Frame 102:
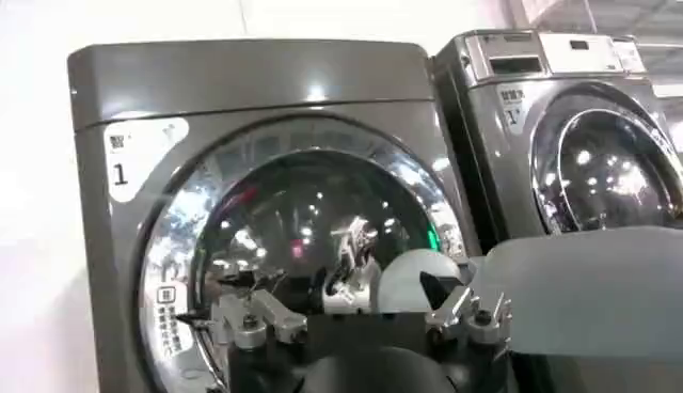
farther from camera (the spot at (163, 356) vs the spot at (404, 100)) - the spot at (404, 100)
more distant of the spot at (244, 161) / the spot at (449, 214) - the spot at (449, 214)
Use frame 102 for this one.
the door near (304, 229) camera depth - 62 cm
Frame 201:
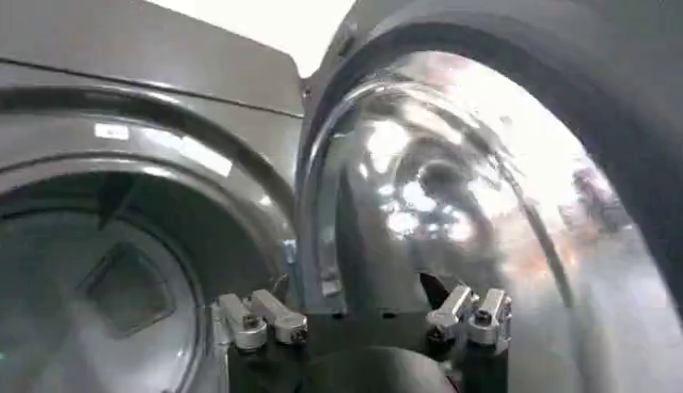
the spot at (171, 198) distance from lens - 46 cm
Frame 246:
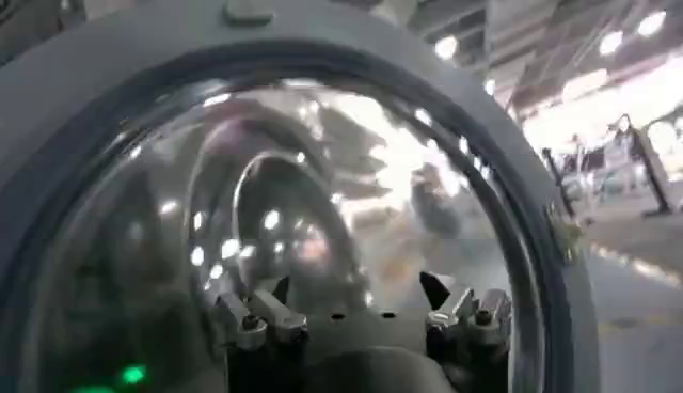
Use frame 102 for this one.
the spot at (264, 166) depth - 58 cm
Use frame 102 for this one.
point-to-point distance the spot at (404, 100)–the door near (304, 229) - 34 cm
